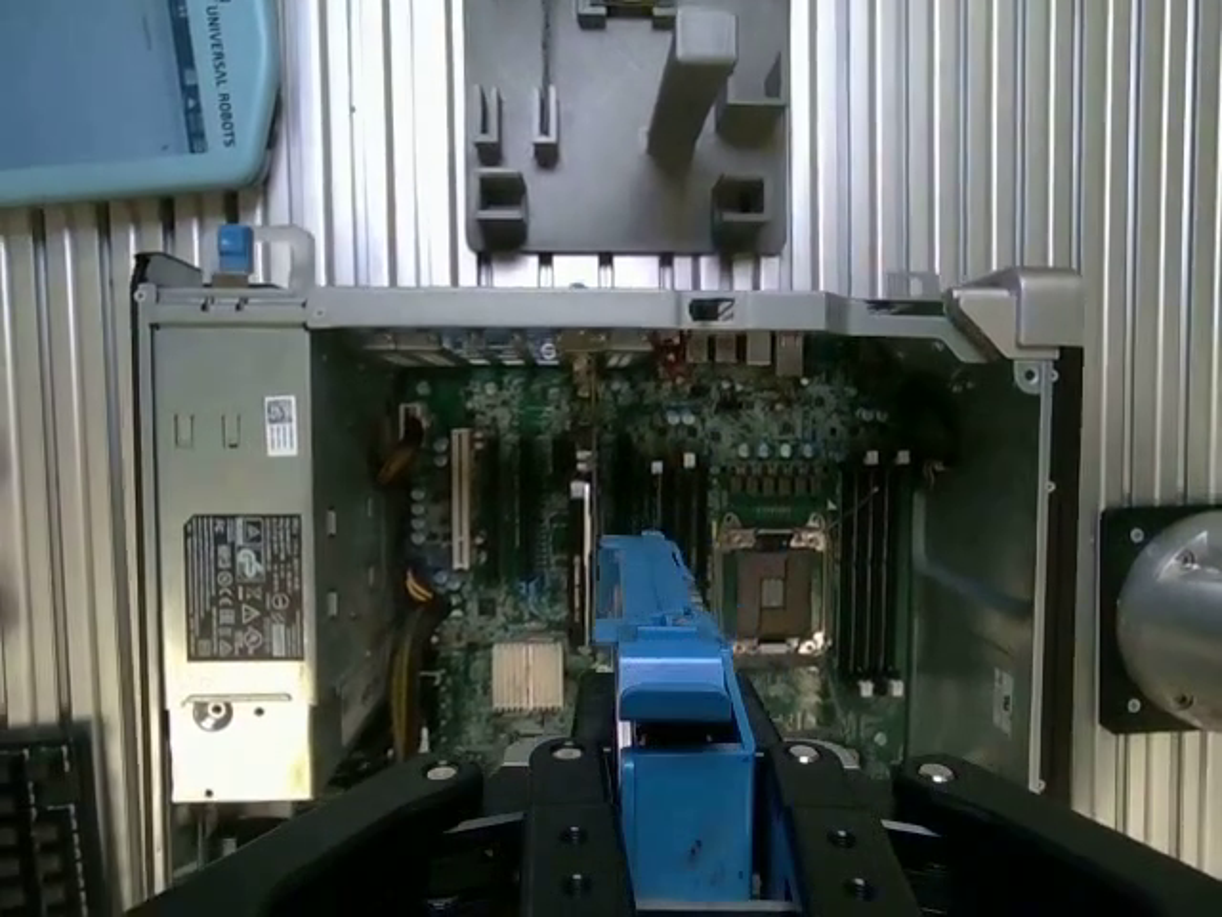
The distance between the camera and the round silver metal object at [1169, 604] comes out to 48.9 centimeters.
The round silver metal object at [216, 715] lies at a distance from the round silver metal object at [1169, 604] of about 56.5 centimeters.
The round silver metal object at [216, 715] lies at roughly 32.8 centimeters from the camera.
